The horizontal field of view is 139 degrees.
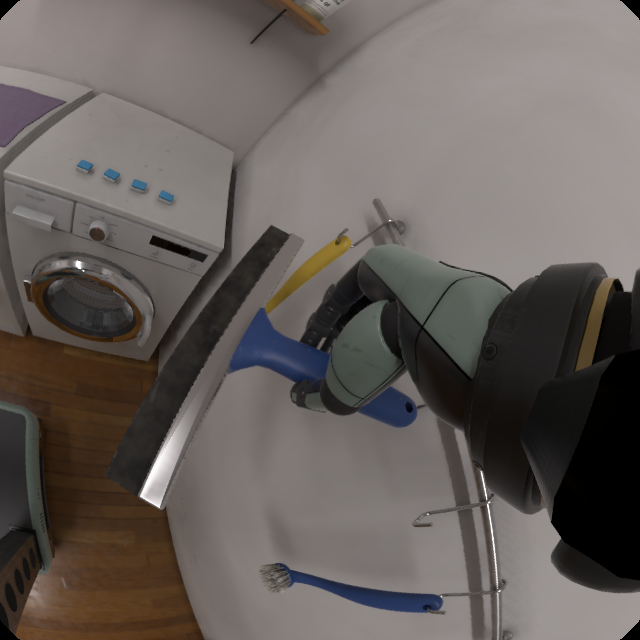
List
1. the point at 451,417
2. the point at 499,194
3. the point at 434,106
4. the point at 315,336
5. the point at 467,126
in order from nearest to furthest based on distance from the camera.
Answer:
the point at 451,417
the point at 315,336
the point at 499,194
the point at 467,126
the point at 434,106

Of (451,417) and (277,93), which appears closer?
(451,417)

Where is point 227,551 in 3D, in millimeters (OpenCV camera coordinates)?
(-224, 560, 438)

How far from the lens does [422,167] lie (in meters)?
0.315

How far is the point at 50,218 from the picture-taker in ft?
1.081

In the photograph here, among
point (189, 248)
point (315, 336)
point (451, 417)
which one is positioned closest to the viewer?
point (451, 417)

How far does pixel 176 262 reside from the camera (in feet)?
1.923

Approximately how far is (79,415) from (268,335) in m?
1.159

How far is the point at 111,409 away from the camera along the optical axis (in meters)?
0.840

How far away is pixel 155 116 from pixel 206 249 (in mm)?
605

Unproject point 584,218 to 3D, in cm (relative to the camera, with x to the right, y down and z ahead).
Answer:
(26.8, -10.3, 15.7)

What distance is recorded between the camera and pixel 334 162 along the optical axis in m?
0.463

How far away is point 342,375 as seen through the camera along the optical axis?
0.102m

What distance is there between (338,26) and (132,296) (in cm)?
107.1

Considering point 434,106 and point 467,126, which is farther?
point 434,106

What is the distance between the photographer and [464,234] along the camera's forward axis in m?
0.259

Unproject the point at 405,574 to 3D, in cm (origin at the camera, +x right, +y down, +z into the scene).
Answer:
(10.1, 29.9, 19.6)

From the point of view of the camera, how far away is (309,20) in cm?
35.4

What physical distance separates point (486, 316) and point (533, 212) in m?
0.262

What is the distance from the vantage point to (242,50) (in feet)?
1.680

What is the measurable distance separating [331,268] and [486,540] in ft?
1.289

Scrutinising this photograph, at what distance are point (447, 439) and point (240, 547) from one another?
51.6cm

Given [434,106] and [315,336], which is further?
[434,106]
